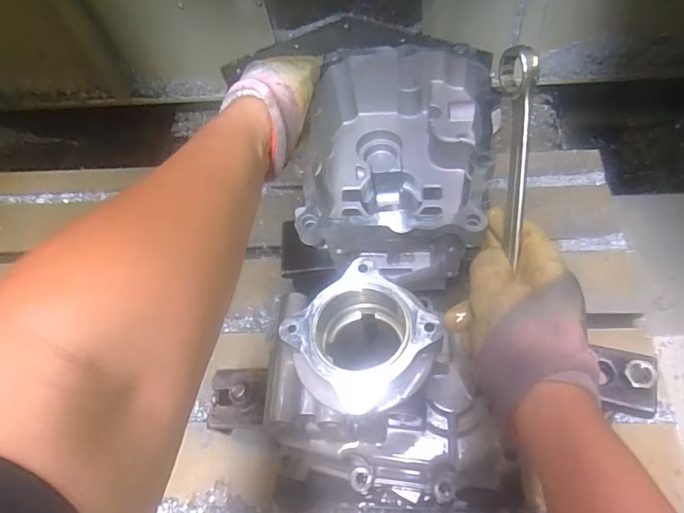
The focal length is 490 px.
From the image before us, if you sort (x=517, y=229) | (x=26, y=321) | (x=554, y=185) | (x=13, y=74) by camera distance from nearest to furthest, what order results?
1. (x=26, y=321)
2. (x=517, y=229)
3. (x=554, y=185)
4. (x=13, y=74)

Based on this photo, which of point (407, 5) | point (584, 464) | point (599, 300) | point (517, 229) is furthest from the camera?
point (407, 5)

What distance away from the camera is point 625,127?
4.226ft

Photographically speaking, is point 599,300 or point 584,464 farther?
point 599,300

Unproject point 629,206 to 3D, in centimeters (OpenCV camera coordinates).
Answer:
(42.7, -7.4, 70.1)

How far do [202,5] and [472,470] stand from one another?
1.20 meters

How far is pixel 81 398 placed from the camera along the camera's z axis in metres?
0.19

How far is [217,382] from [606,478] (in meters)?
0.41

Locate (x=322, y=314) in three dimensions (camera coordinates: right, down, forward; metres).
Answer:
(-0.014, 0.043, 0.364)

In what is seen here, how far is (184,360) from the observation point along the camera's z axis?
0.24 metres

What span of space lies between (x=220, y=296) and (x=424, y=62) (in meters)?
0.36

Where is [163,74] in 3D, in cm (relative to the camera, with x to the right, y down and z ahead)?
(-48.5, -49.8, 138.5)

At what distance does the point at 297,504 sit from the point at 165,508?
0.459 feet

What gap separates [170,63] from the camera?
4.459 ft

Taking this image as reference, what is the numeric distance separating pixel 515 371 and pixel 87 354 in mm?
218

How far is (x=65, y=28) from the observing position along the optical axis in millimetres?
1341

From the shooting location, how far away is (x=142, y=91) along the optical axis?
56.37 inches

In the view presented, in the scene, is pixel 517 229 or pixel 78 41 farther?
pixel 78 41

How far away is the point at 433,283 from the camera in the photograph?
0.49 metres

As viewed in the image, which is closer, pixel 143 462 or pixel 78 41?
pixel 143 462

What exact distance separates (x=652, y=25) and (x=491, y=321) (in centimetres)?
122.0

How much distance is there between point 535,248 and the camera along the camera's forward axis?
0.33 meters

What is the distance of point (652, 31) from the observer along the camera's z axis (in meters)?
1.14
